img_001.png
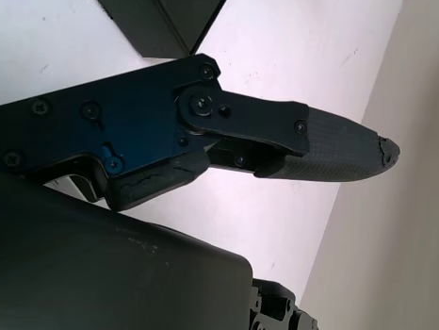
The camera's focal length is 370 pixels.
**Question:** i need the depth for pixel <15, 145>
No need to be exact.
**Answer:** 7 cm

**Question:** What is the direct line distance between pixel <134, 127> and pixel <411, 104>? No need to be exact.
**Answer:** 84 cm

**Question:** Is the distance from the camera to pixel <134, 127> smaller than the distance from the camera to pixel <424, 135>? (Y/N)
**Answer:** Y

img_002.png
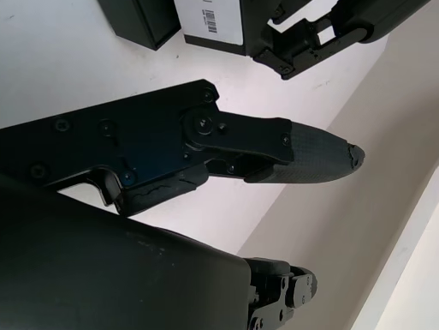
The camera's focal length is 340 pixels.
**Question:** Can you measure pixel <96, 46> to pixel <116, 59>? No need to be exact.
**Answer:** 2 cm

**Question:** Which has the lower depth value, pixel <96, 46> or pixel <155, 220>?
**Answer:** Pixel <96, 46>

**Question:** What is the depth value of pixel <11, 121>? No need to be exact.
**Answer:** 19 cm

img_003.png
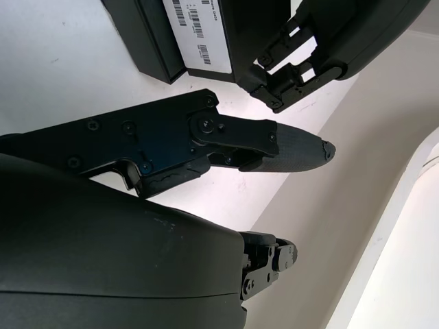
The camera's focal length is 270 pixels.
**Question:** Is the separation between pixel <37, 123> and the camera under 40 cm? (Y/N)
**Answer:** Y

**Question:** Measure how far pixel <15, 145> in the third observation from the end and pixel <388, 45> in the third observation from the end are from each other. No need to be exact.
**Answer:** 93 cm

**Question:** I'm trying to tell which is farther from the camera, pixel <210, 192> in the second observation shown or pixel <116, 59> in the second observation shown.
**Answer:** Pixel <210, 192> in the second observation shown

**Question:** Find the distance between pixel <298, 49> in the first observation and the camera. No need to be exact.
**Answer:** 41 cm

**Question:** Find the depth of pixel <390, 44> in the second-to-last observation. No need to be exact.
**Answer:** 89 cm

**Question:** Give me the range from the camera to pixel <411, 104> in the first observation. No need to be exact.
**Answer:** 79 cm

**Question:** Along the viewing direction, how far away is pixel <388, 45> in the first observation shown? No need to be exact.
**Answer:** 85 cm

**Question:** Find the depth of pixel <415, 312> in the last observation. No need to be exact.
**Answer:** 63 cm

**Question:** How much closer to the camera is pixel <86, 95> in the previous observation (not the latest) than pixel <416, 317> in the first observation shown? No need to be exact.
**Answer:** 41 cm

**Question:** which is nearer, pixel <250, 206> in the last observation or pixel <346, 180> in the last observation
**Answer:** Pixel <250, 206> in the last observation

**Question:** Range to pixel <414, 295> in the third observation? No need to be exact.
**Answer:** 64 cm

